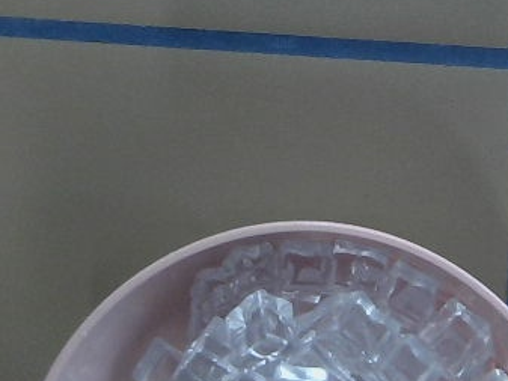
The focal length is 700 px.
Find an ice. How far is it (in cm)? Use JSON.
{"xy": [459, 335], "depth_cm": 28.0}
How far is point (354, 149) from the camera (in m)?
0.341
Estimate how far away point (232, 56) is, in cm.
34.4
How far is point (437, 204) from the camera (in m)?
0.339
